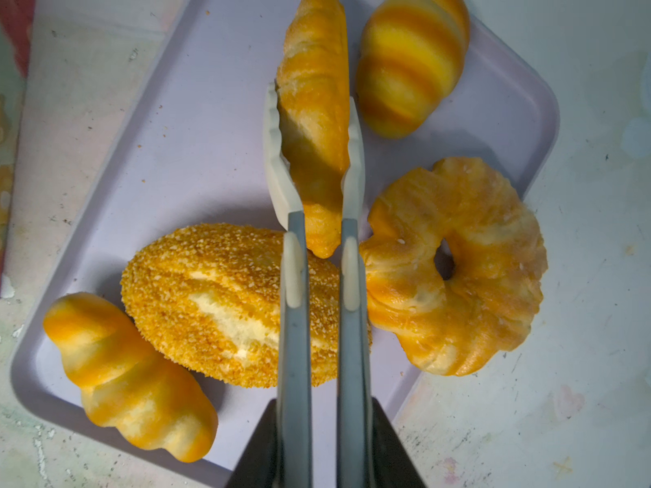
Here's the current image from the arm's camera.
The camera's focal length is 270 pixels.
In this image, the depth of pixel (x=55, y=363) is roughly 19.1 cm.
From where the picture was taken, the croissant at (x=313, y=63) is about 13.9 cm away.
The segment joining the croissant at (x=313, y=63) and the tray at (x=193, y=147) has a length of 10.3 cm.
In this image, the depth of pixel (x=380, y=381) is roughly 23.0 cm.
